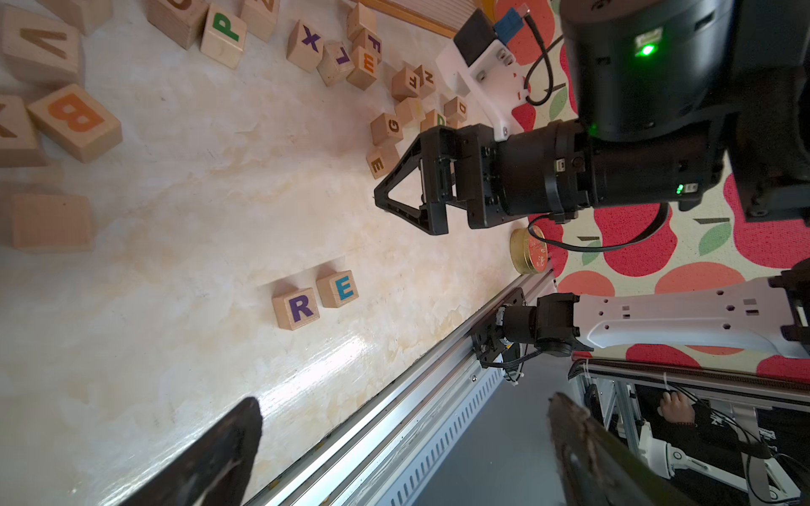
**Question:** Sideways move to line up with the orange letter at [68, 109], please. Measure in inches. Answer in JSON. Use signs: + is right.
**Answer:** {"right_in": -8.1}

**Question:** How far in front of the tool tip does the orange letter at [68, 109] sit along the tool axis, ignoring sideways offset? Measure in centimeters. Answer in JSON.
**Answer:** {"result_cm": 13.2}

